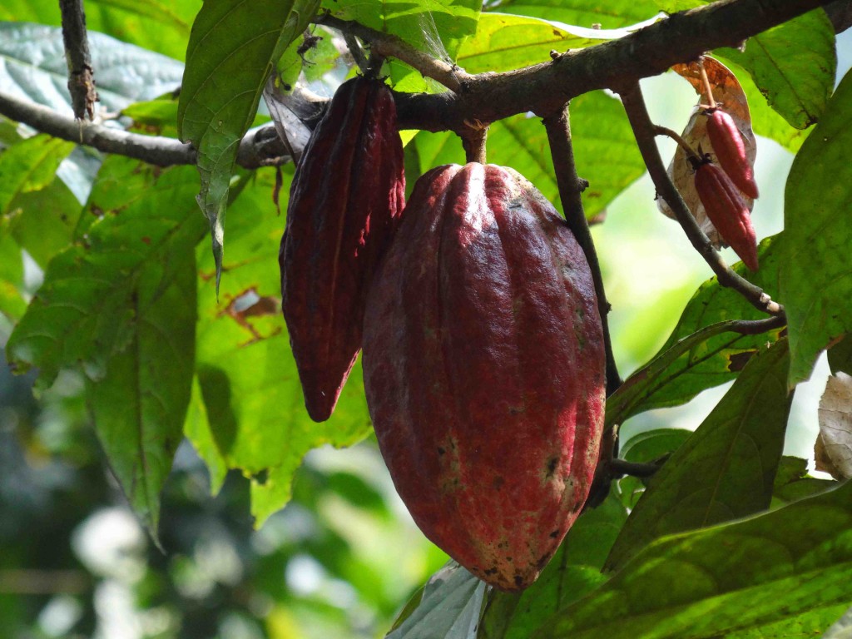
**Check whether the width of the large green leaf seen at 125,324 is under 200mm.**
yes

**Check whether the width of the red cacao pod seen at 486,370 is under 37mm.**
no

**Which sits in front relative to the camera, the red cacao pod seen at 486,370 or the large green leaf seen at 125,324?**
the red cacao pod

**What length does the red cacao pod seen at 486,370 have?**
roughly 153mm

